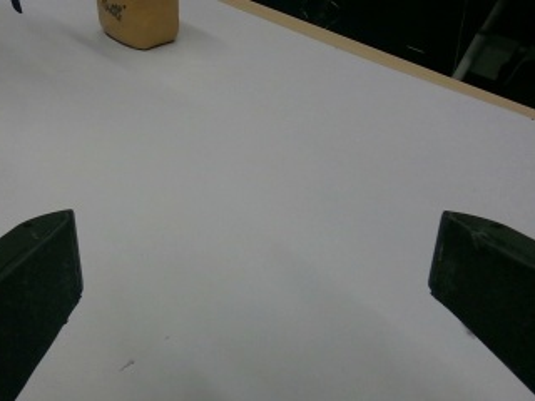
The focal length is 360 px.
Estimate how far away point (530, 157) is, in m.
0.284
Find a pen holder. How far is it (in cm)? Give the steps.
Position in the image: (139, 20)
Opposite edges: (101, 25), (178, 25)
Apparent size = 178 − 101 = 77 px
Physical size ≈ 7.8 cm
Distance from the camera = focal length × physical size ÷ apparent size = 360 × 7.8 ÷ 77 = 36.5 cm
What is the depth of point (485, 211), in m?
0.234
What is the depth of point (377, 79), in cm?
36.2
